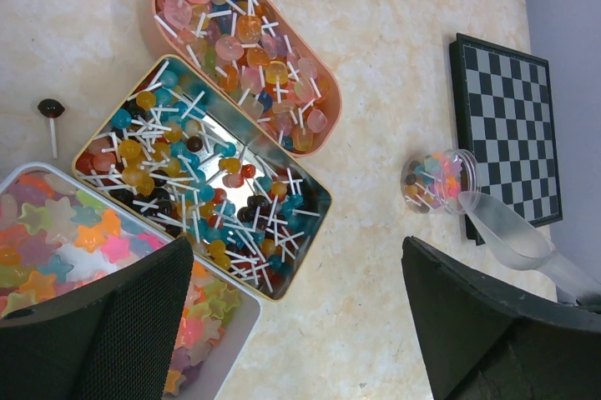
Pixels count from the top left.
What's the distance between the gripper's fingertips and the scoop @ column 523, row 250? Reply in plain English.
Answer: 34.8 centimetres from the fingertips.
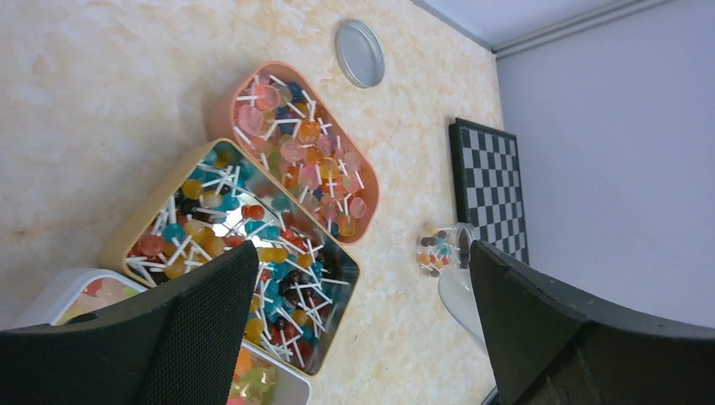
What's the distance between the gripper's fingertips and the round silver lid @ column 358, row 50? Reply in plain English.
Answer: 38.9 centimetres from the fingertips.
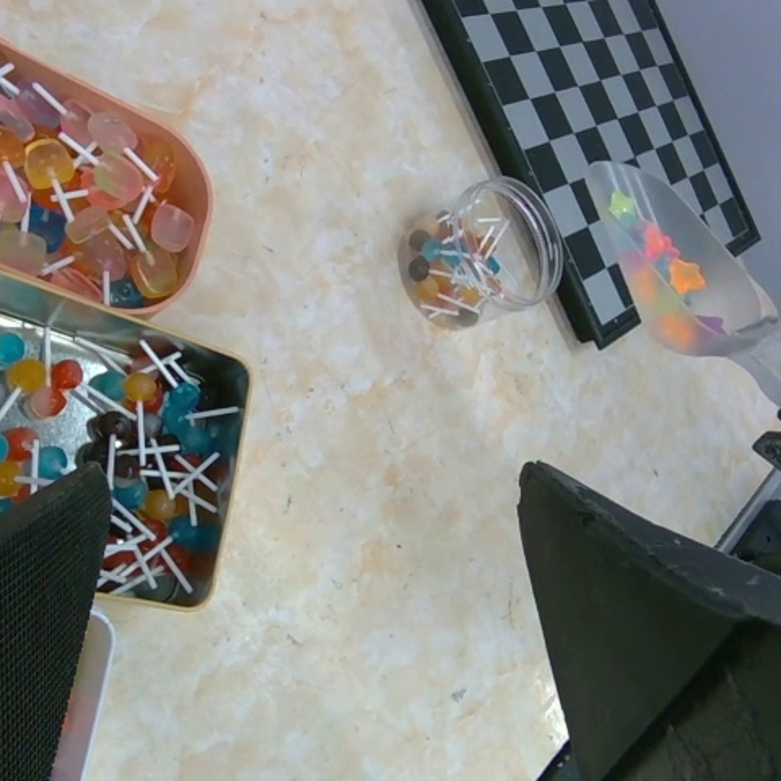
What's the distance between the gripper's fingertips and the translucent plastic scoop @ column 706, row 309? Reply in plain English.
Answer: 28.8 centimetres from the fingertips.
